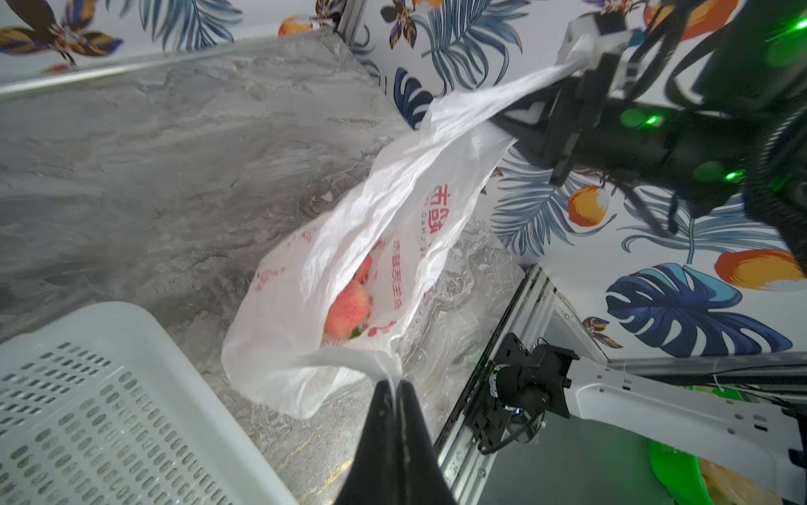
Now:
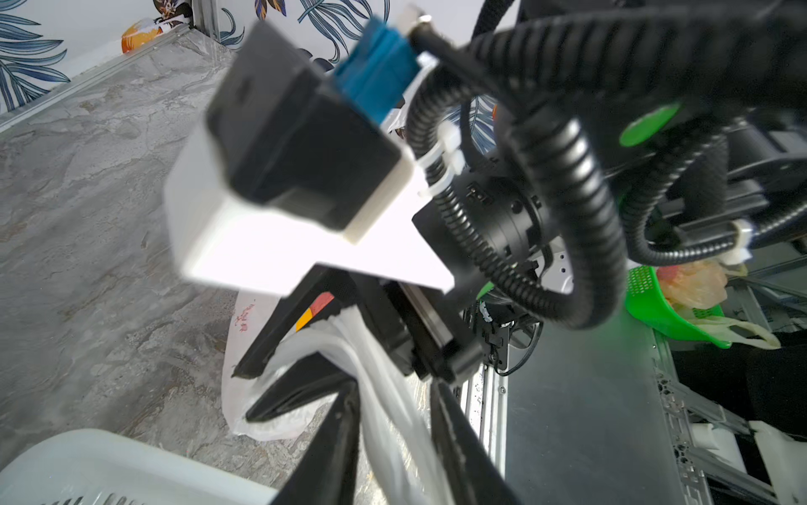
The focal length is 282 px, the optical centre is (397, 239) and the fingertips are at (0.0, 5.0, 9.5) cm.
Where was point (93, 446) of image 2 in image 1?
[140, 324]
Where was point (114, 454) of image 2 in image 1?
[151, 339]
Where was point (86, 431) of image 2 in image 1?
[141, 309]
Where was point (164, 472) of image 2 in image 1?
[178, 374]
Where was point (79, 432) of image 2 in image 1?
[136, 308]
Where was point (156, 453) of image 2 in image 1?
[179, 355]
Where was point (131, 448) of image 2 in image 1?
[164, 342]
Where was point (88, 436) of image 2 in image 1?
[140, 314]
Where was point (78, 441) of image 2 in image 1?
[133, 314]
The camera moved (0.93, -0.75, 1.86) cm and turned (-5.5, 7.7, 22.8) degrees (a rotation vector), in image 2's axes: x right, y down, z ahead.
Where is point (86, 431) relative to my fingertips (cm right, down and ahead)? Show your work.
Same point in image 1: (141, 309)
Lens distortion: small
Corrected for the turn = (141, 309) rotated by (5.5, -7.7, -22.8) degrees = (125, 398)
Disparity in x = 125 − 86 = 39 px
Pixels from centre = 125 − 397 = -272 px
Depth = (focal length × move right − pixels from centre × move ahead) / disparity = (282 × 0.93 − (-272) × 1.86) / 39 = (262.26 − (-505.92)) / 39 = 768.18 / 39 = 19.7 cm
Right of the camera ≈ -21.7 cm
Down from the camera ≈ 12.6 cm
Offset = (right, down, depth) − fingertips = (-21.7, 12.6, 19.7) − (0.0, 5.0, 9.5) = (-21.7, 7.6, 10.2) cm
Between the fingers? no
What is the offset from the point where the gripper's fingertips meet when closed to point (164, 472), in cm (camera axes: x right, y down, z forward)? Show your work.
Same point in image 1: (178, 374)
Lens distortion: small, but non-square pixels can throw off triangulation
Depth ≈ 21.4 cm
Right of the camera ≈ -17.7 cm
Down from the camera ≈ 16.6 cm
Offset = (right, down, depth) − fingertips = (-17.7, 16.6, 21.4) − (0.0, 5.0, 9.5) = (-17.7, 11.6, 11.9) cm
Between the fingers? no
